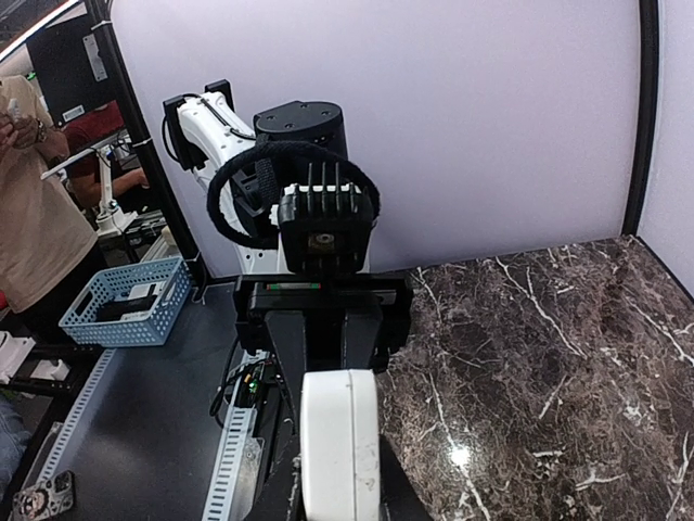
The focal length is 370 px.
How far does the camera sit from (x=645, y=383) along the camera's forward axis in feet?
1.28

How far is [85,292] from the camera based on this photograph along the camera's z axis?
2.555ft

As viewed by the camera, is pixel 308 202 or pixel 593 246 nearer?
pixel 308 202

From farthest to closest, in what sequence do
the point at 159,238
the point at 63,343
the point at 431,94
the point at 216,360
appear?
the point at 159,238
the point at 63,343
the point at 216,360
the point at 431,94

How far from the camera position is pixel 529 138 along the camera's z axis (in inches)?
24.08

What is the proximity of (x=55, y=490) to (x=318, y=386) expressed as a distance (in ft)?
2.22

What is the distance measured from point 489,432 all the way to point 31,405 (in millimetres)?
902

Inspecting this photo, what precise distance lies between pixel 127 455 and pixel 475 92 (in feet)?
2.78

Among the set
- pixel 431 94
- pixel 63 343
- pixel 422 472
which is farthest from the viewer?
pixel 63 343

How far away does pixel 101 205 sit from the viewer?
46.42 inches

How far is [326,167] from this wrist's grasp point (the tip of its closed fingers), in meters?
0.10

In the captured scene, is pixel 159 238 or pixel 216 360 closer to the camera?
pixel 216 360

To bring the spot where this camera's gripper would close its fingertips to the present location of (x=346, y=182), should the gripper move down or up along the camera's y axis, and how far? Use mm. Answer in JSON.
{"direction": "up", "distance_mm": 82}

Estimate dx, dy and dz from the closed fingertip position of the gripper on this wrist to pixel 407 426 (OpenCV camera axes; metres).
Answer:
(0.093, 0.167, 0.364)

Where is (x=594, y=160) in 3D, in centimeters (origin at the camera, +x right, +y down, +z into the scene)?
(53.3, -20.9, 62.1)

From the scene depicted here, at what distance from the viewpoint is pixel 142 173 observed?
1261mm

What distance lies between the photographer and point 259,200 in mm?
293

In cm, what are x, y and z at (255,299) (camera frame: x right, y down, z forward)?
(-4.3, 2.0, 19.2)

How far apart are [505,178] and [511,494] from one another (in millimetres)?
550

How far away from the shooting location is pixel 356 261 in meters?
0.17

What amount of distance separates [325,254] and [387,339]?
0.260ft

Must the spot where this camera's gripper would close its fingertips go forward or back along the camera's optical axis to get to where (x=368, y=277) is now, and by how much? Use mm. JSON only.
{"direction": "forward", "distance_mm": 111}

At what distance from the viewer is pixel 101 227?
1.17m

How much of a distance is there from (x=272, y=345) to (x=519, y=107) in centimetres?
63.2

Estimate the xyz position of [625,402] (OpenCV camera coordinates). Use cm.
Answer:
(39.9, 19.4, 38.2)

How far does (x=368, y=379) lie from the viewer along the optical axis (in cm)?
7.3
